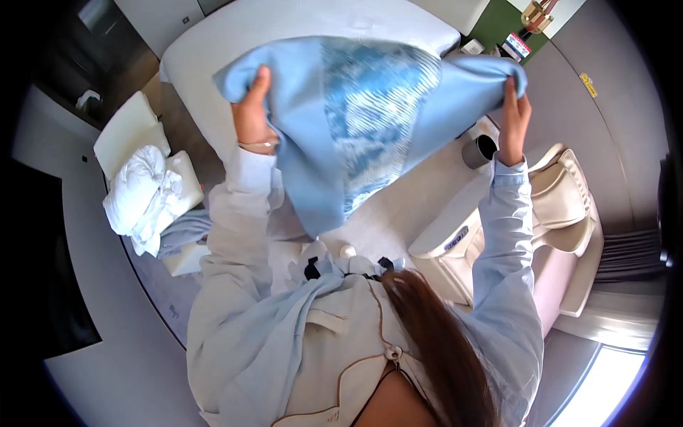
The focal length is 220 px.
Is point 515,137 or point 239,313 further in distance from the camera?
point 515,137

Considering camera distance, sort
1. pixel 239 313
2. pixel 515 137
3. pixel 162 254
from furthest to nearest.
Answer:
pixel 162 254 → pixel 515 137 → pixel 239 313

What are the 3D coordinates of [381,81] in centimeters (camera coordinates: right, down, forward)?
(4.4, -14.5, 21.5)

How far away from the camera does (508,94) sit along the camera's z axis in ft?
0.74

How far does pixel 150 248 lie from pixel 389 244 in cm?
154.0

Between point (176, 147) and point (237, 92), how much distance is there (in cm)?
195.9

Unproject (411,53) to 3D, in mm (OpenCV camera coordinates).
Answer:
(81, -184, 199)

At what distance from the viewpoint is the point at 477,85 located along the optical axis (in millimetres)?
228

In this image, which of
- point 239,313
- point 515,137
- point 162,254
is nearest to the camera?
point 239,313

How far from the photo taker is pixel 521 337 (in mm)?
162

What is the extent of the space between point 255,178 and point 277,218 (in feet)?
2.43

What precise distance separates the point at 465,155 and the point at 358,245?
1059 millimetres

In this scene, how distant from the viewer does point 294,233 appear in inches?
39.61

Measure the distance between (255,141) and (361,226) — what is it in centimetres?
123.6

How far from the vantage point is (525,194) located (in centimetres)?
25.5

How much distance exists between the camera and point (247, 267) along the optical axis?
29.9cm

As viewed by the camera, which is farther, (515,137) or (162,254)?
(162,254)

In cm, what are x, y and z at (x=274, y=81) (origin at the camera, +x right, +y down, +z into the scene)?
(-8.1, -15.2, 21.7)

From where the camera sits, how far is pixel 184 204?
0.98 metres

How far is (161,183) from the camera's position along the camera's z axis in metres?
0.90

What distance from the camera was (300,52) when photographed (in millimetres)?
202

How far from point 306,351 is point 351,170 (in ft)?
0.98
